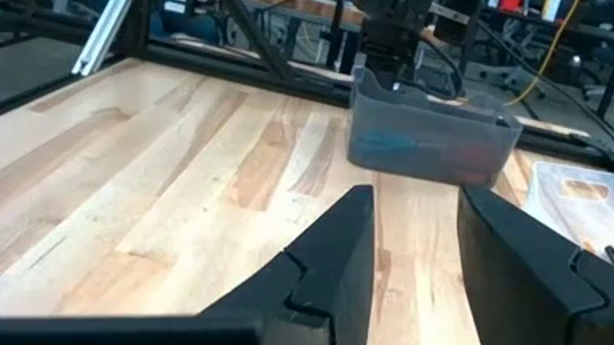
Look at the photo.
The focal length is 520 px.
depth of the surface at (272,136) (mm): 623
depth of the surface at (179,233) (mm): 419
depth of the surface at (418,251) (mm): 455
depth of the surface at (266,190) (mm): 501
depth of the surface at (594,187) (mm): 664
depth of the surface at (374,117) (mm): 544
